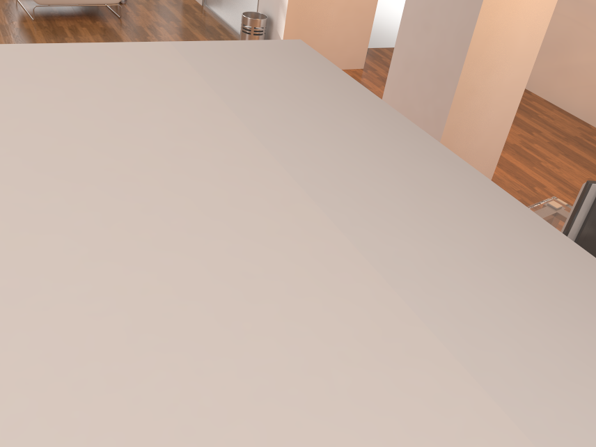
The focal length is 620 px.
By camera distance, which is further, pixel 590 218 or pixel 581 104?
pixel 581 104

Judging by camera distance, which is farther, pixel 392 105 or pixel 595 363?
pixel 392 105

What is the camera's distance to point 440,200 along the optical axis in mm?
302

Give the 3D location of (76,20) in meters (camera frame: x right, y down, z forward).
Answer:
(-2.30, -2.11, 6.39)

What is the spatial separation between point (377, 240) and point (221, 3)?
7280 millimetres

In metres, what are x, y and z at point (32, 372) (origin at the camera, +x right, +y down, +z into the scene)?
(-0.08, 0.04, 0.18)

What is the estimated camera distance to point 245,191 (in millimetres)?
282

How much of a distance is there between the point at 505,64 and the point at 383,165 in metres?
4.02

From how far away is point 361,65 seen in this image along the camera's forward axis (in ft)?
21.1

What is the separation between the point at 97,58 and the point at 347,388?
287 mm

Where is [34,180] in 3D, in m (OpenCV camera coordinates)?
(-0.11, -0.02, 0.26)

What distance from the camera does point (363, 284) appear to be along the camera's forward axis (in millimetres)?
239

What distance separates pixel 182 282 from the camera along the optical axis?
0.22 metres

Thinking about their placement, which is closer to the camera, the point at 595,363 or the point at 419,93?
the point at 595,363

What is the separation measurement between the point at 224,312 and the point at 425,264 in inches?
3.5

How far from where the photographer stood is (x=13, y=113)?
12.3 inches

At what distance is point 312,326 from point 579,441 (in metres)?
0.09

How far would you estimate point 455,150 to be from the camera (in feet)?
13.9

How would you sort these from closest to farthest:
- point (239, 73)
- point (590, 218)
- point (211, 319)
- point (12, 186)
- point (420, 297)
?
point (211, 319) → point (420, 297) → point (12, 186) → point (239, 73) → point (590, 218)

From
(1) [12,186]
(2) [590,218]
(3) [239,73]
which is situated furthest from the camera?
(2) [590,218]

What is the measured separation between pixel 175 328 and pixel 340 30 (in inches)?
244

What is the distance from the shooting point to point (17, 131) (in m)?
0.30

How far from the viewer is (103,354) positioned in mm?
191
